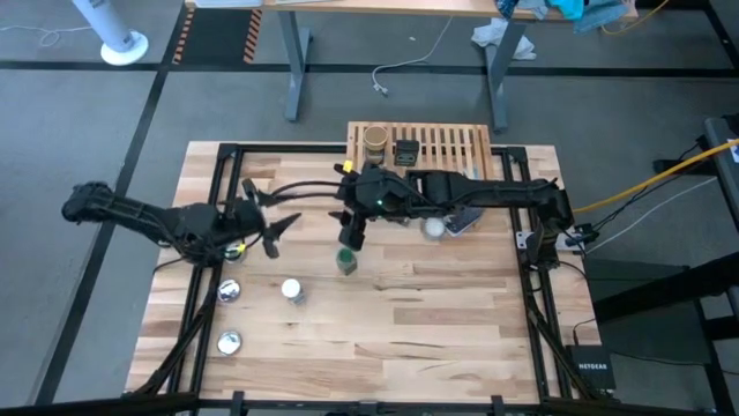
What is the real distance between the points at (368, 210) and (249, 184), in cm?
28.1
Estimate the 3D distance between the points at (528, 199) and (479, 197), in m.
0.086
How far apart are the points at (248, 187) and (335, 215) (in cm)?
20.3
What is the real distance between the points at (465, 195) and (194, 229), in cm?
49.8
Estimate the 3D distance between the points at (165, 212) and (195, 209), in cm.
12.4
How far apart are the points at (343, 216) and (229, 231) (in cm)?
25.0
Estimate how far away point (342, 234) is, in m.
0.687
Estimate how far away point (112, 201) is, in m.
0.763
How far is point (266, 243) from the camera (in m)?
0.760
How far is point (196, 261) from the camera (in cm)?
92.1
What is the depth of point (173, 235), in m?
0.759
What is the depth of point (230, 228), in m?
0.768
